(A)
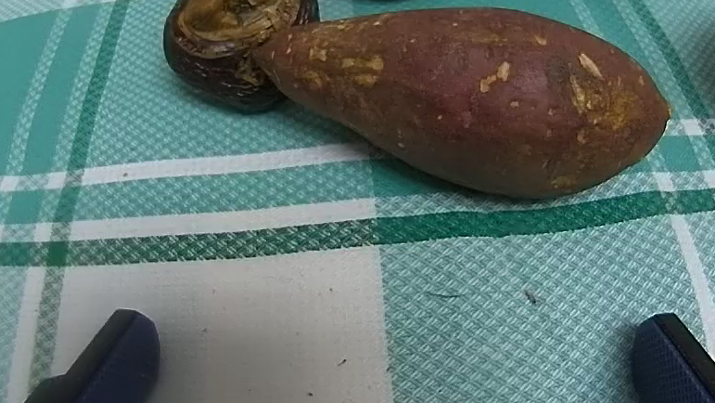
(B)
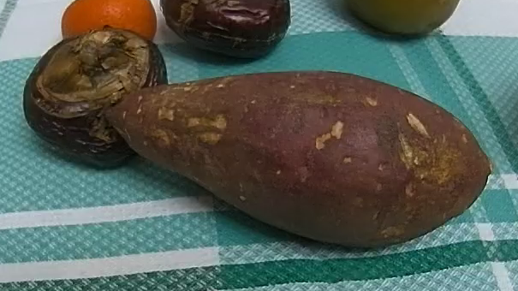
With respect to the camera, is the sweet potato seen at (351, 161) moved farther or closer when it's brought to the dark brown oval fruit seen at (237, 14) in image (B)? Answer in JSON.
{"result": "farther"}

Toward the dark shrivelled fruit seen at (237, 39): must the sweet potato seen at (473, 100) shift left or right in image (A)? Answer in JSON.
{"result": "left"}

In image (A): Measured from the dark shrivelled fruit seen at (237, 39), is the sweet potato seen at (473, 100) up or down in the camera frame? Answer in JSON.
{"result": "down"}

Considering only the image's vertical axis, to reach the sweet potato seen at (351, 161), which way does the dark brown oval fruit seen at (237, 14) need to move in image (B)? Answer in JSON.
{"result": "down"}

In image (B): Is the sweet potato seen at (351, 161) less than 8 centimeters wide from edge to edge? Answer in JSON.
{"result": true}

